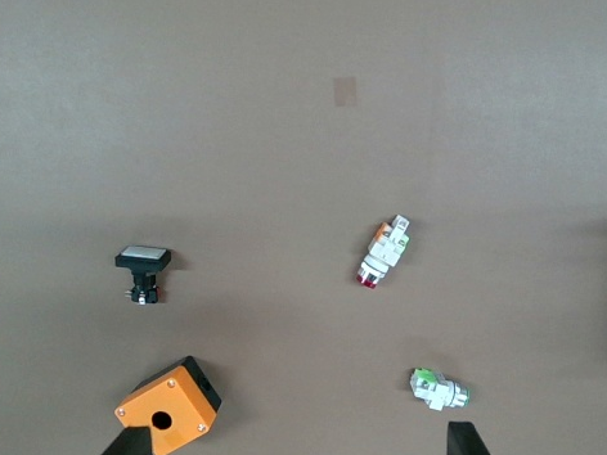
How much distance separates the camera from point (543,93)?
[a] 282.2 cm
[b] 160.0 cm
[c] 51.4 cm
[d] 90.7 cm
[c]
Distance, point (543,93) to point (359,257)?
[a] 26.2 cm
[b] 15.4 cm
[a]
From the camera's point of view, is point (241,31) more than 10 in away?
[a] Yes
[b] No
[a]
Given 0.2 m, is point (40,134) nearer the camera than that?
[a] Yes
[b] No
[b]
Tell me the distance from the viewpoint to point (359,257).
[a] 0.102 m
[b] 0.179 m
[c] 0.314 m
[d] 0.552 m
[d]
